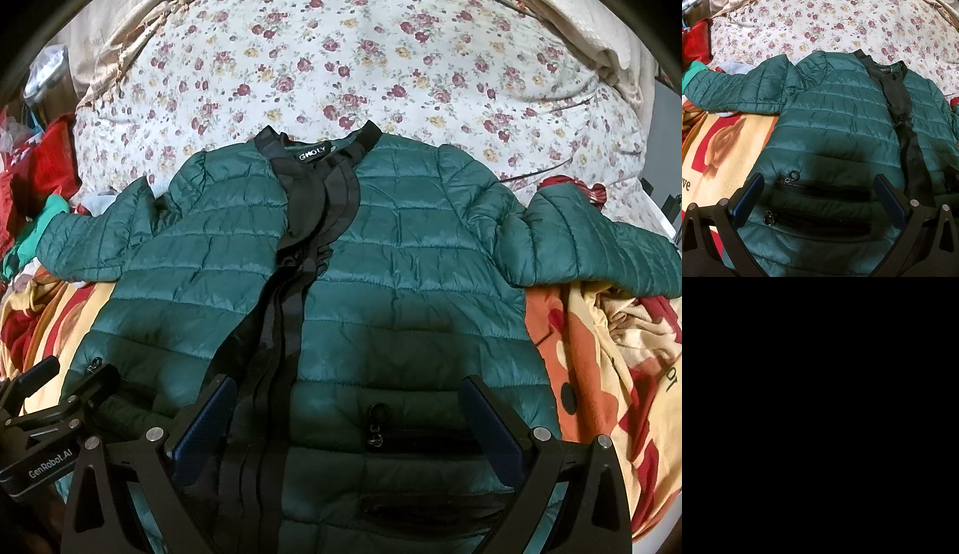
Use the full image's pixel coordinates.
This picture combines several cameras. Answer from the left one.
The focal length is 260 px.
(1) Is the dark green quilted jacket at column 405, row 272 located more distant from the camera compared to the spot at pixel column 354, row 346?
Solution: Yes
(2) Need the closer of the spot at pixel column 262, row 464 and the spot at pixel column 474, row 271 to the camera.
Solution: The spot at pixel column 262, row 464
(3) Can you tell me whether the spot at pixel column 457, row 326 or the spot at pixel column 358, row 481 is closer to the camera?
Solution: The spot at pixel column 358, row 481
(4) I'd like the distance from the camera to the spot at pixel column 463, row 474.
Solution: 0.118 meters
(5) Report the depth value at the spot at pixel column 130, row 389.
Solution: 0.152 meters
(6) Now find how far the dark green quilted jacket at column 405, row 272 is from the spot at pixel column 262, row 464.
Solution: 0.188 meters
